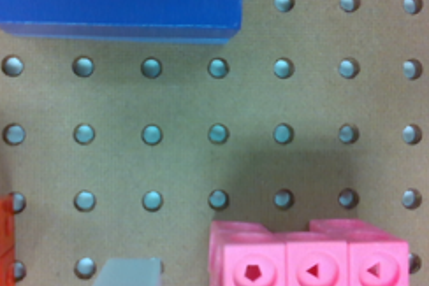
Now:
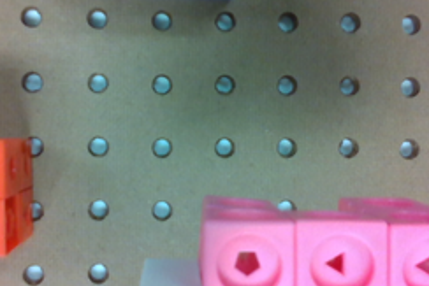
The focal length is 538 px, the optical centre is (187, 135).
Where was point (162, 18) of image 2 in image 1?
[151, 65]
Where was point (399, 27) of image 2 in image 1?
[400, 71]
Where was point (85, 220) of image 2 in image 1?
[71, 279]
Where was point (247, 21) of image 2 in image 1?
[240, 68]
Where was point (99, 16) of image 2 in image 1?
[84, 64]
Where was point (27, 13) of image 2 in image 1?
[8, 61]
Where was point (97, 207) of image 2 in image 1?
[84, 265]
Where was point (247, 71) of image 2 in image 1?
[241, 119]
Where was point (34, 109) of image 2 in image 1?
[16, 163]
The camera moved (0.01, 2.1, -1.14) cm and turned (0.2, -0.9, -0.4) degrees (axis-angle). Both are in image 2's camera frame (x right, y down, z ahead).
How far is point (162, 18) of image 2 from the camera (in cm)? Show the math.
Match in image 1: (151, 65)
Lens distortion: small
With the camera's turn undone = (151, 65) rotated by (-0.2, 0.9, 0.4) degrees = (160, 67)
Shift in y = 67 - 18 = 49 px
Pixels from centre = 67 - 135 = -68 px
Depth = (focal length * move down - pixels from centre * move ahead) / shift = (538 * 2.1 - (-68) * (-1.14)) / 49 = (1129.8 - 77.52) / 49 = 1052.28 / 49 = 21.5 cm
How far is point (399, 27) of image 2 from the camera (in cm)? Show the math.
Match in image 1: (400, 71)
Lens distortion: small
With the camera's turn undone = (400, 71) rotated by (-0.2, 0.9, 0.4) degrees = (410, 74)
Shift in y = 74 - 27 = 47 px
Pixels from centre = 74 - 135 = -61 px
Depth = (focal length * move down - pixels from centre * move ahead) / shift = (538 * 2.1 - (-61) * (-1.14)) / 47 = (1129.8 - 69.54) / 47 = 1060.26 / 47 = 22.6 cm
